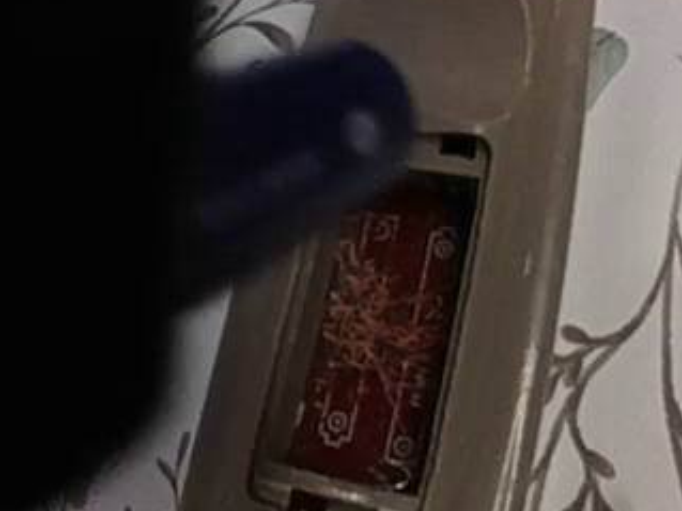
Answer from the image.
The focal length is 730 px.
What distance is the spot at column 422, row 189 from the camera at?

From the lens, the spot at column 422, row 189 is about 11.0 cm away.

Is the gap between the camera and the spot at column 676, row 191 smaller than 28 cm? Answer yes or no.

Yes.

Checking: how far is the spot at column 627, row 358 from my camera right now?

Along the camera's viewing axis, the spot at column 627, row 358 is 10.9 cm out.

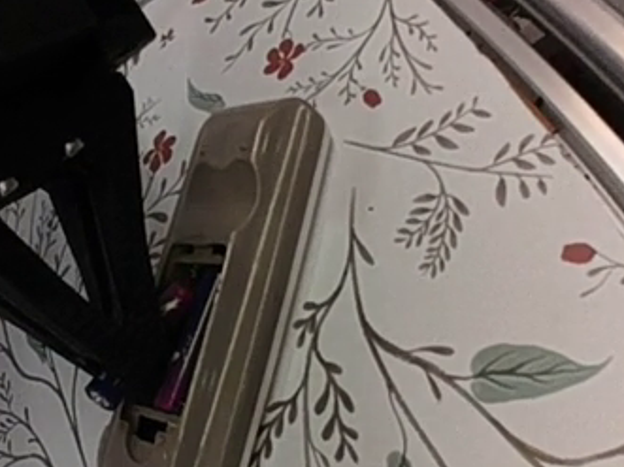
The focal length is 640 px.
What distance is the spot at column 347, row 140 from the camera at?

From the lens, the spot at column 347, row 140 is about 20.7 cm away.

Is the gap between the camera and the spot at column 108, row 364 smaller than 33 cm? Answer yes or no.

Yes.

Checking: how far is the spot at column 426, row 458 from my camera right now?

Along the camera's viewing axis, the spot at column 426, row 458 is 15.0 cm out.

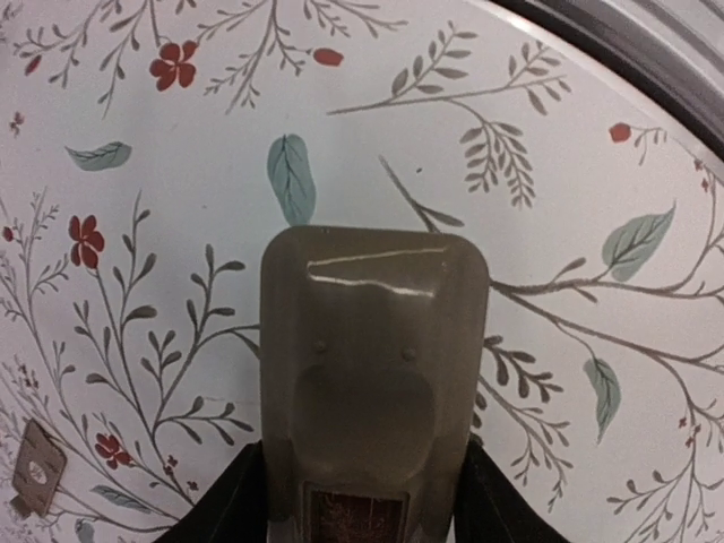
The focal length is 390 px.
What distance is the spot at column 270, row 221 from the camera at?

From the lens, the spot at column 270, row 221 is about 9.9 cm away.

Is the gap between the camera and the spot at column 592, row 258 smaller than 5 cm? Answer yes or no.

No.

Checking: how far is the spot at column 97, row 203 from my camera right now?

Along the camera's viewing axis, the spot at column 97, row 203 is 10.3 cm out.

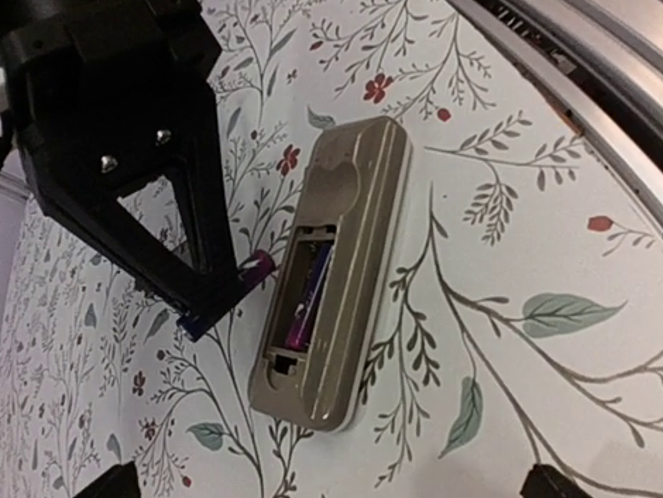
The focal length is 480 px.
What distance is the spot at column 357, row 157 from the camera at?

From the lens, the spot at column 357, row 157 is about 19.6 cm away.

Is the gap between the camera and the spot at column 662, row 463 smaller than 24 cm? Answer yes or no.

Yes.

Checking: how far is the spot at column 30, row 366 from my camera right now?

Along the camera's viewing axis, the spot at column 30, row 366 is 45.1 cm out.

